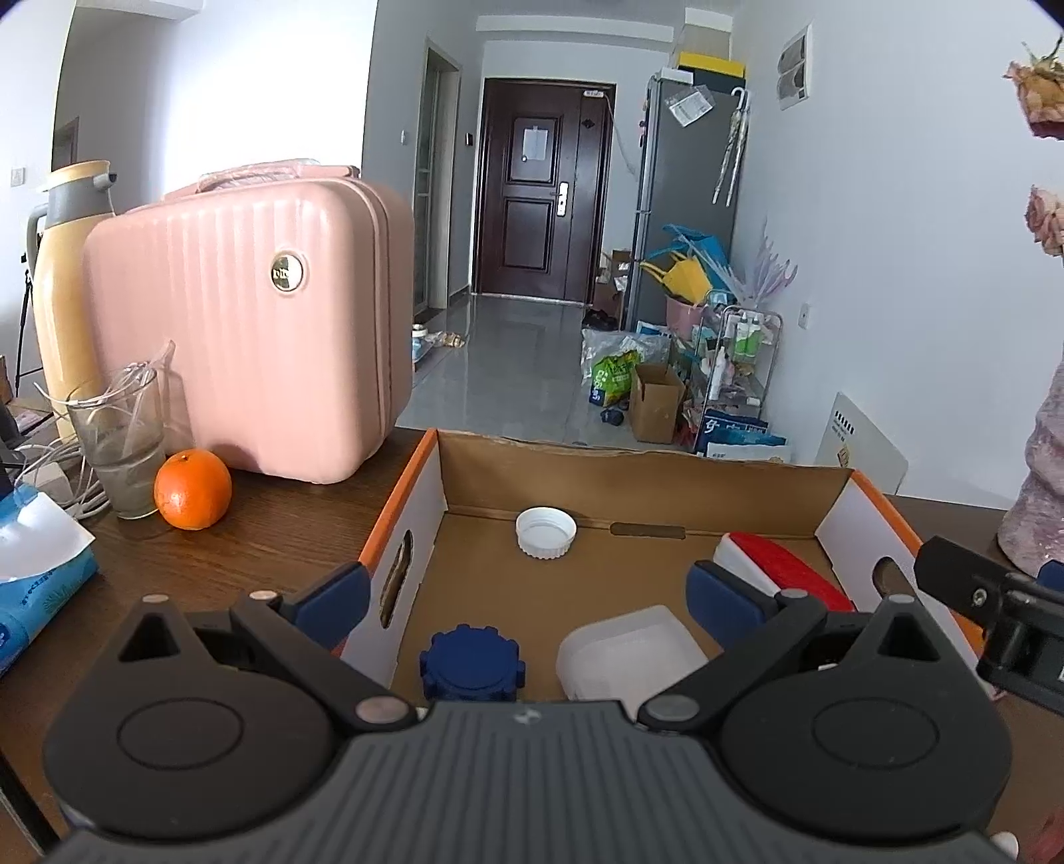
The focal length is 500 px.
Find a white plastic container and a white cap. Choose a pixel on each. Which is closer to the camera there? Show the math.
White plastic container: at (629, 652), depth ≈ 21.1 cm
White cap: at (546, 532), depth ≈ 33.5 cm
Comparison: 21.1 < 33.5
Answer: white plastic container
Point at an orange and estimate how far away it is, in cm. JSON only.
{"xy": [193, 489], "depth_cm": 29.4}
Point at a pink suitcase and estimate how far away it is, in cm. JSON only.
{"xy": [253, 320], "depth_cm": 30.2}
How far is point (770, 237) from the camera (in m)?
1.89
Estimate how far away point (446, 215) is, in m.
3.54
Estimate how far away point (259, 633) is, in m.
0.07
